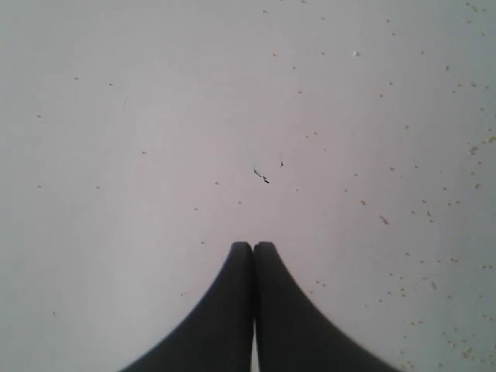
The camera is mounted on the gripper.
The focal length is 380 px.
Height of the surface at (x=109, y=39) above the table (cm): 0.0
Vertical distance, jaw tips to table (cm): 14.8
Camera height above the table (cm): 26.7
